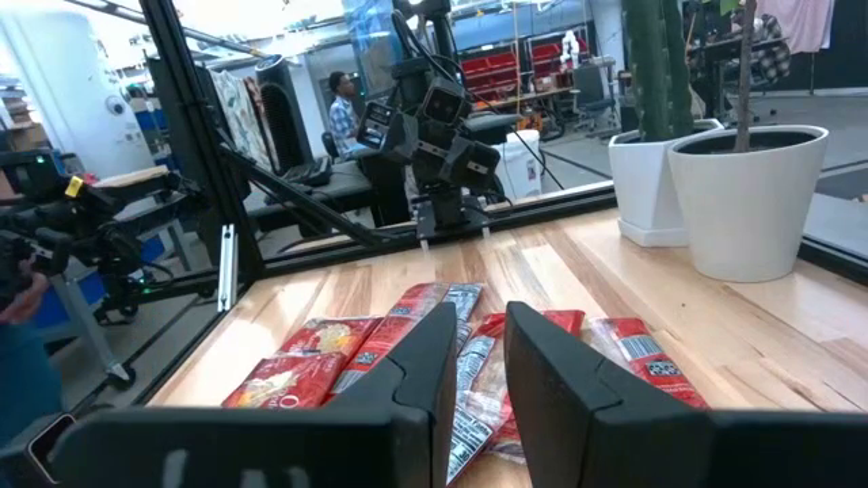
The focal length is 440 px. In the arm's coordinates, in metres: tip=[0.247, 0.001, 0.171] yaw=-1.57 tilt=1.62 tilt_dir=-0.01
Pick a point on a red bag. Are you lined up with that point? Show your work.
Red bag: at (288, 384)
Going straight down, the gripper lands: below the picture
Error right in the picture ≈ -0.189 m
Error up in the picture ≈ 0.258 m
Picture right, in the arm's axes = (cos(yaw), sin(yaw)) = (cos(-1.57), sin(-1.57)) = (0.001, -1.000)
Picture up, in the arm's axes = (-sin(yaw), cos(yaw)) = (1.000, 0.001)
Move = error right × picture right + error up × picture up = -0.189 × (0.001, -1.000) + 0.258 × (1.000, 0.001) = (0.258, 0.189) m
Target = tip + move = (0.247, 0.001) + (0.258, 0.189) = (0.505, 0.190) m
Length of the move = √(0.258² + 0.189²) = 0.320 m
Lined up (within 0.02 m)? 0.320 ≥ 0.02, so no
